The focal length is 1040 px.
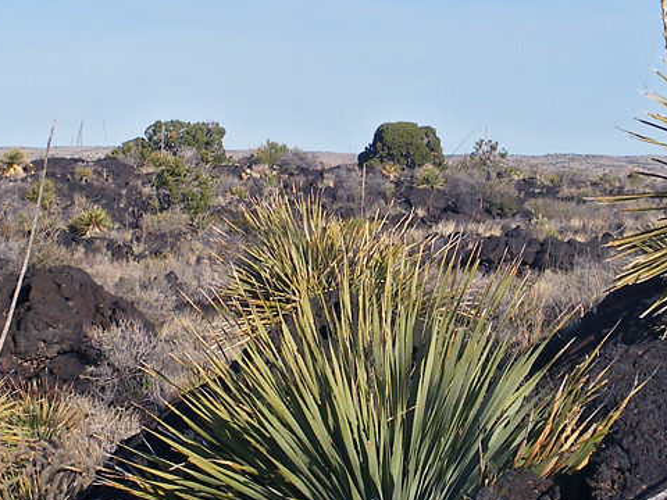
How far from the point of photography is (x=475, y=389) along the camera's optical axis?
382 centimetres

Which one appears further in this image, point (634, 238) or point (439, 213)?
point (439, 213)

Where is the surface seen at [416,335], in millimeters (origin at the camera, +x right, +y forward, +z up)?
(338, 4306, -351)

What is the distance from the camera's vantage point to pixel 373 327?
12.9ft

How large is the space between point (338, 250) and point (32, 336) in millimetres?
4502

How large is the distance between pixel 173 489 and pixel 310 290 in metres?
4.02

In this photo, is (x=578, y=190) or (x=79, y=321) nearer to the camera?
(x=79, y=321)

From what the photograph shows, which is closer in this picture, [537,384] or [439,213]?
[537,384]

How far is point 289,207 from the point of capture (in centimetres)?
923

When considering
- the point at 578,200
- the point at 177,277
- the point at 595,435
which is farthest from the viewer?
the point at 578,200

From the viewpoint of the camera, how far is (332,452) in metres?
3.60

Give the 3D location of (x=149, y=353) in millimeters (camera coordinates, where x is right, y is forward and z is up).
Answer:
(-1972, 11104, -1108)

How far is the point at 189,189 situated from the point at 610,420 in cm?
2126

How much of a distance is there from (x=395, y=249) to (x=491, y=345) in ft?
12.2

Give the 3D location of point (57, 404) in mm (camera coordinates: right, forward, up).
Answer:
(-2232, 8364, -1254)

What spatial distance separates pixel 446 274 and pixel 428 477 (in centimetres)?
127

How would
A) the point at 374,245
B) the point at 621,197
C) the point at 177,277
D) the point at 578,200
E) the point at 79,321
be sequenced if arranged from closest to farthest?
the point at 621,197, the point at 374,245, the point at 79,321, the point at 177,277, the point at 578,200

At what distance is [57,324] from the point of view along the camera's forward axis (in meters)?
11.4

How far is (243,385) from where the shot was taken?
405 centimetres

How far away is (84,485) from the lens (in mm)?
6093

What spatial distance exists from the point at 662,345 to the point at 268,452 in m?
1.88

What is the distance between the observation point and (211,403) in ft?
13.5

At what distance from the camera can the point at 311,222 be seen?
863 cm
